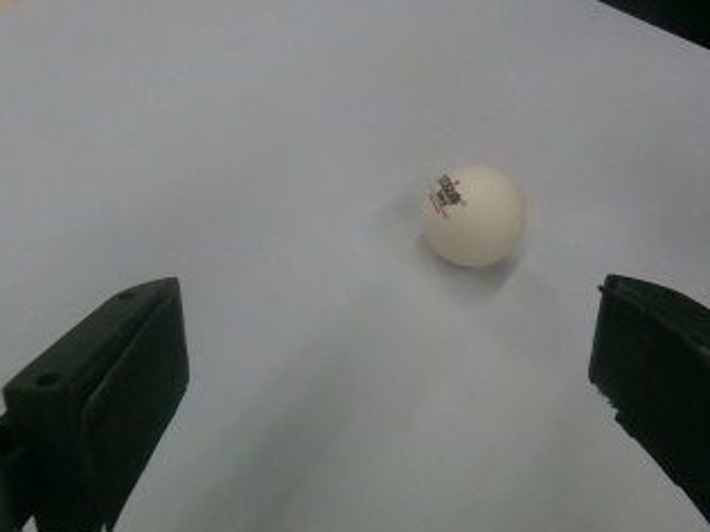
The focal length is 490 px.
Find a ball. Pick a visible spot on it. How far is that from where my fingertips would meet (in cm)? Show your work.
Where the fingertips would meet: pixel (382, 303), depth ~ 11.4 cm
Ball: pixel (472, 215), depth ~ 17.6 cm
Ahead = object depth - fingertip depth = 17.6 - 11.4 = 6.2 cm
Right of the fingertips ~ 3.8 cm
Down from the fingertips ~ -2.7 cm
Total distance = sqrt(ahead**2 + right**2 + down**2) = sqrt(6.2**2 + 3.8**2 + (-2.7)**2) = 7.8 cm
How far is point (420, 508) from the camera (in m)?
0.15
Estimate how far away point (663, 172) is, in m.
0.26
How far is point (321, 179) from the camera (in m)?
0.22
